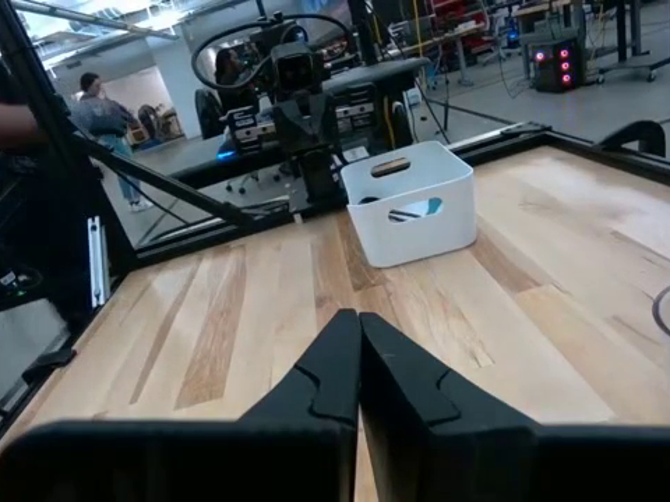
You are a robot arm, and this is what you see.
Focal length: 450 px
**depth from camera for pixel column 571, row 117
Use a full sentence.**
The camera sees pixel column 571, row 117 at a depth of 3726 millimeters.

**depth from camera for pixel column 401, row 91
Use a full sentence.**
The camera sees pixel column 401, row 91 at a depth of 1228 millimeters.

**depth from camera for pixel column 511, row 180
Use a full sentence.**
The camera sees pixel column 511, row 180 at a depth of 644 millimeters.

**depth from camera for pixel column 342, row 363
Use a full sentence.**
The camera sees pixel column 342, row 363 at a depth of 75 millimeters.

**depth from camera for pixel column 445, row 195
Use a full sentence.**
The camera sees pixel column 445, row 195 at a depth of 477 millimeters.

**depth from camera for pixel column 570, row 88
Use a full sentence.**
The camera sees pixel column 570, row 88 at a depth of 4552 millimeters.

